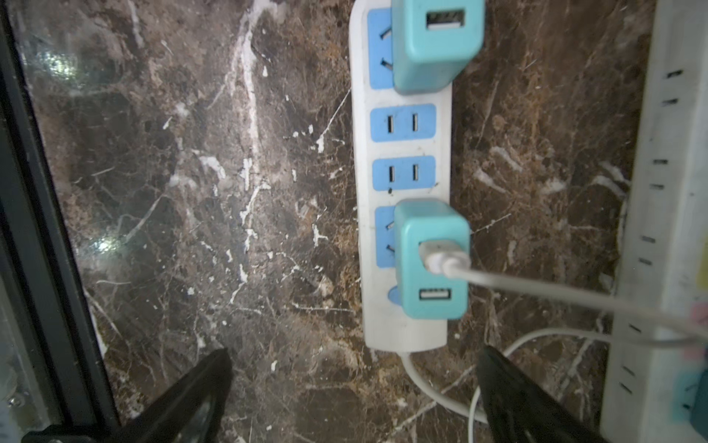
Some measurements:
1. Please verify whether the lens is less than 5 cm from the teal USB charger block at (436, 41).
no
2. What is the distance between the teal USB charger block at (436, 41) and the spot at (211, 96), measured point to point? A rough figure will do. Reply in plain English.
Around 14 cm.
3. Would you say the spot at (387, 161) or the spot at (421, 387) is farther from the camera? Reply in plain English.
The spot at (421, 387) sits farther back.
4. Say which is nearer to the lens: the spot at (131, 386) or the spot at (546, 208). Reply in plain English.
Looks like the spot at (546, 208).
